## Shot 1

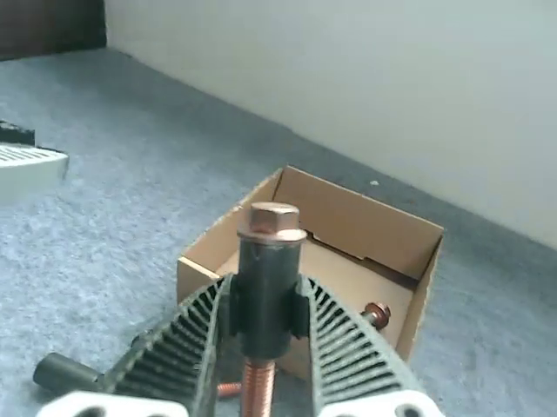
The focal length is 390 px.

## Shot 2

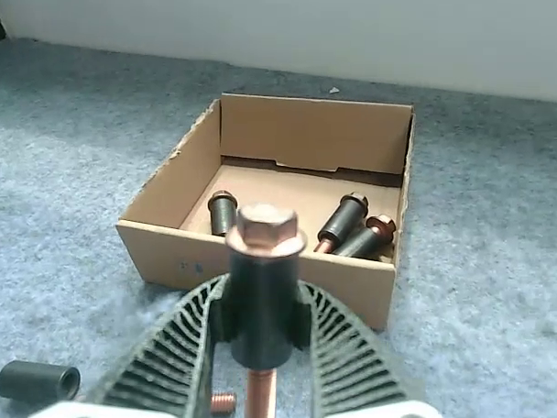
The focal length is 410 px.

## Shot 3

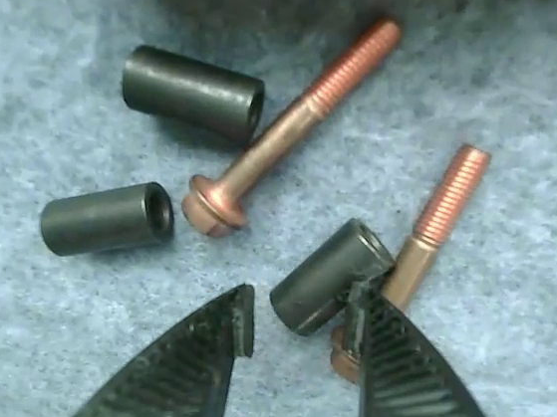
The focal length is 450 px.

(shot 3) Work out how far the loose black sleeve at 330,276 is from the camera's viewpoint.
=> 12.2 centimeters.
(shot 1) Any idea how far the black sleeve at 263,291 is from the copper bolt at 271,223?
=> 2.0 centimeters.
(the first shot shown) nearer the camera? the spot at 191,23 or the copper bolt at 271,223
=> The copper bolt at 271,223.
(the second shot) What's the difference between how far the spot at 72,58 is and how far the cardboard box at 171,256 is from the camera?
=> 33.9 centimeters.
